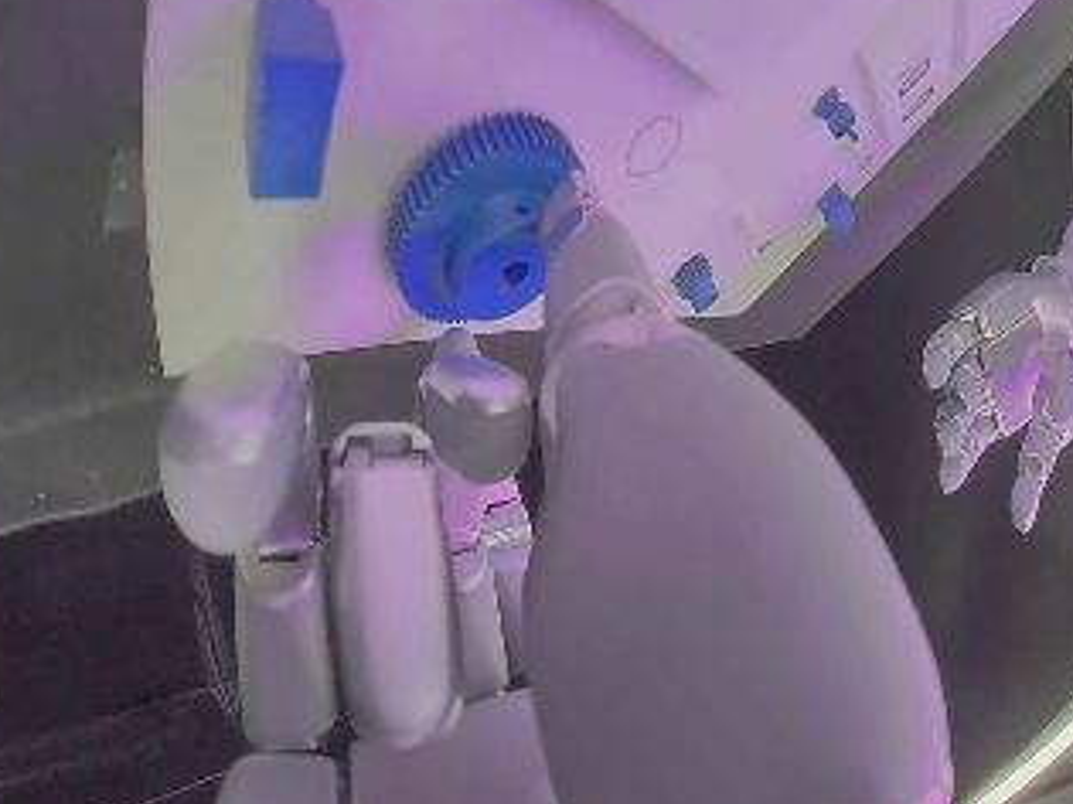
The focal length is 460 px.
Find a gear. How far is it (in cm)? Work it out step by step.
Position in the image: (485, 216)
Edges: (443, 321), (509, 113)
Span in pixels = √((509 − 443)² + (321 − 113)²) = 218 px
Real span ≈ 5.4 cm
Distance = focal length × real span ÷ span in pixels = 460 × 5.4 ÷ 218 = 11.4 cm
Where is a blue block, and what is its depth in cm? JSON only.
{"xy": [294, 90], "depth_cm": 5.1}
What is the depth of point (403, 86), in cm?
8.6
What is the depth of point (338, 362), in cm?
14.8
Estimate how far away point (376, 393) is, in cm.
17.8
